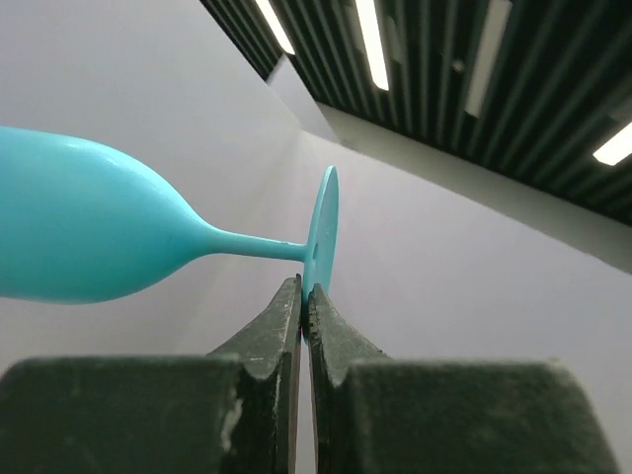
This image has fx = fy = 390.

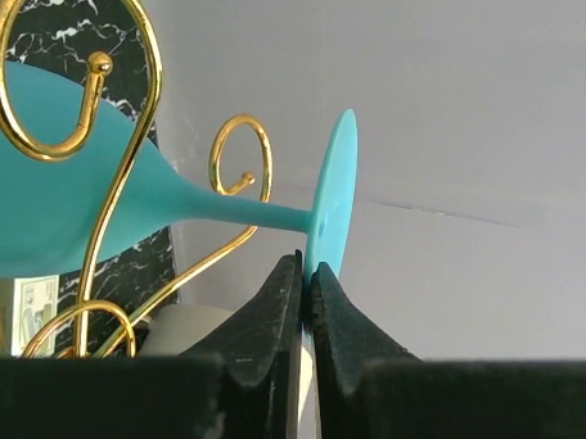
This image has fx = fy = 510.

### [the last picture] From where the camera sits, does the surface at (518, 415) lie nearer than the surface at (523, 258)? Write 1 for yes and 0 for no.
1

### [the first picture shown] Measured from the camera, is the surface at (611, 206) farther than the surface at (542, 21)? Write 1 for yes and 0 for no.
1

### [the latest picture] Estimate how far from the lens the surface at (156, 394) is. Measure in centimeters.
3cm

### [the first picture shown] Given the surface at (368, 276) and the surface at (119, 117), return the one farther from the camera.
the surface at (368, 276)

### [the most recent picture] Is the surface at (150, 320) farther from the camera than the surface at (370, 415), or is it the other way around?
the surface at (150, 320)

